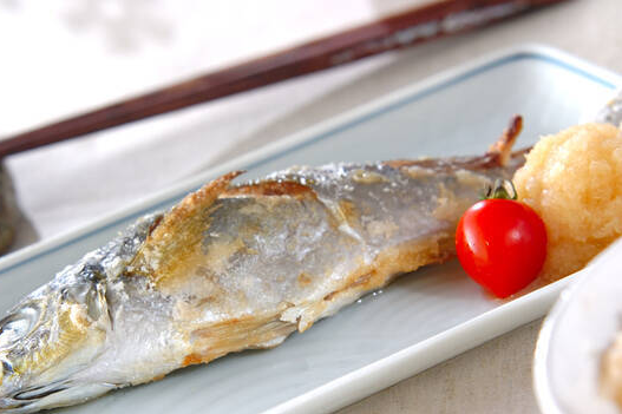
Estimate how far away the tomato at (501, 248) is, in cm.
81.0
